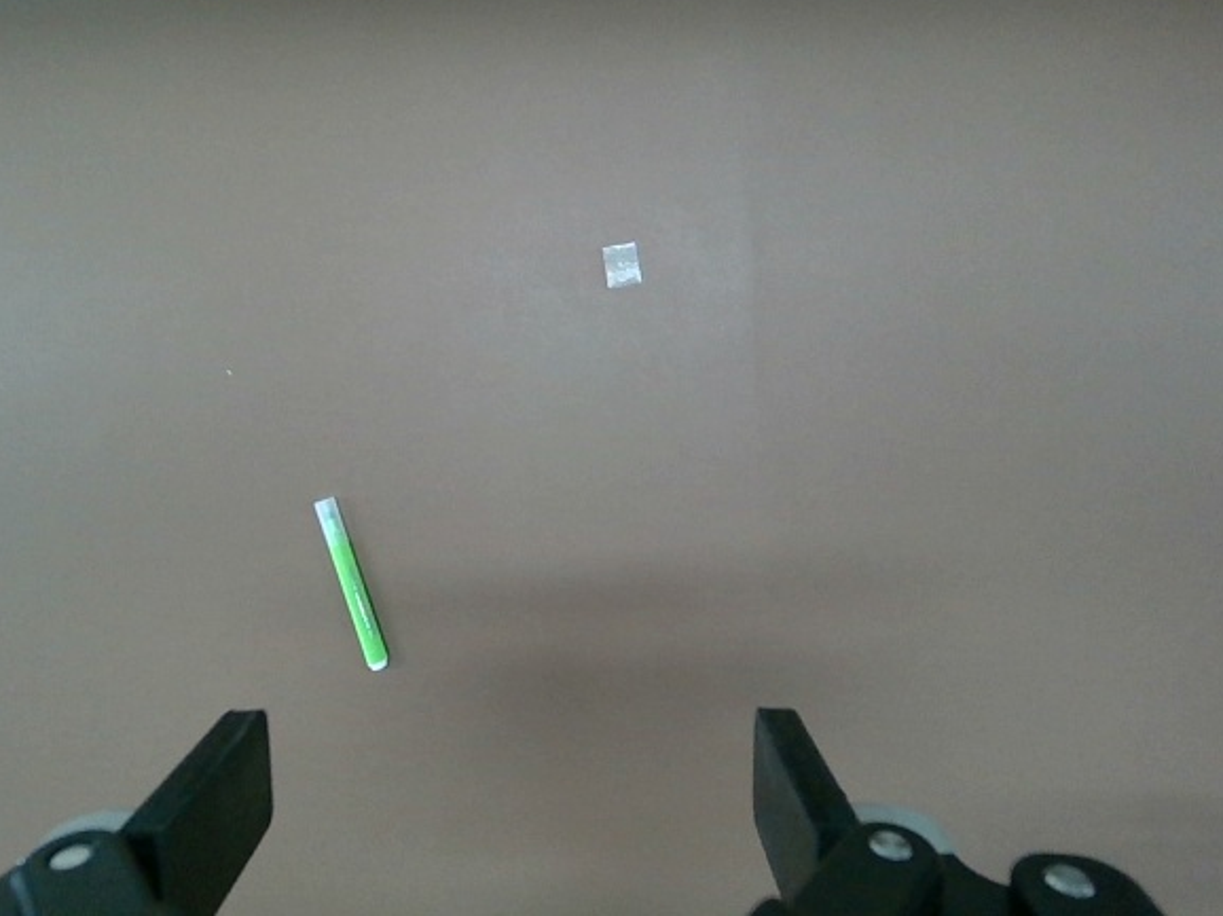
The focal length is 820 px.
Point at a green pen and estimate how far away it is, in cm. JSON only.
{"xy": [331, 519], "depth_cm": 60.7}
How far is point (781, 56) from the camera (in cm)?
57.0
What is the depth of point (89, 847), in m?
0.106
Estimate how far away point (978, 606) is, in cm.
57.5
